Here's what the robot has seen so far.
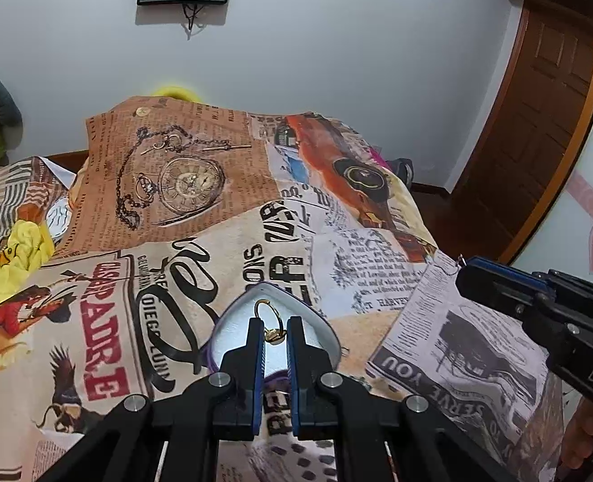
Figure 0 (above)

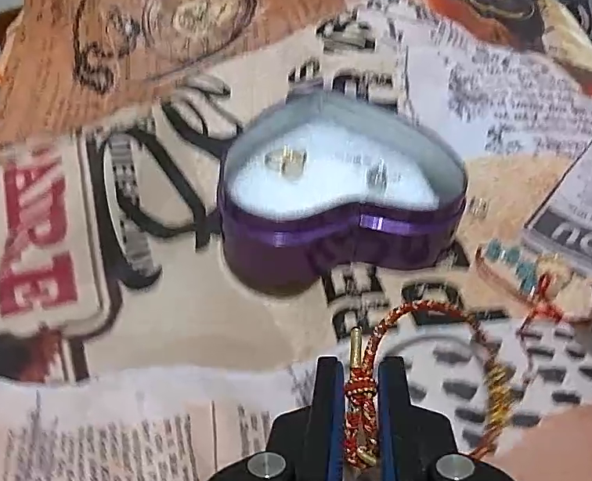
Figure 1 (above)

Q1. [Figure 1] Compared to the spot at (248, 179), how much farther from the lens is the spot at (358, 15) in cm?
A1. ~18 cm

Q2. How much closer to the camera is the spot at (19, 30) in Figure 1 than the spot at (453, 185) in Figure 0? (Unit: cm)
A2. 152 cm

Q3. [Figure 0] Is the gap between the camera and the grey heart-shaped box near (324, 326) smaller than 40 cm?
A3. Yes

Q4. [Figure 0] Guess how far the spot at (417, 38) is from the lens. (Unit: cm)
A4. ~118 cm

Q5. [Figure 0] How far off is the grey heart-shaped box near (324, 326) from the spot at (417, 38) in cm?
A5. ~173 cm

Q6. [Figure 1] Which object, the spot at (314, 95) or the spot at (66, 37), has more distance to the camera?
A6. The spot at (66, 37)

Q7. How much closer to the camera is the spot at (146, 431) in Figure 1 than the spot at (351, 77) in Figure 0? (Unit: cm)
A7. 116 cm

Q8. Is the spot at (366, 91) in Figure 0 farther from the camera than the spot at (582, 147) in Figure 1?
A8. Yes

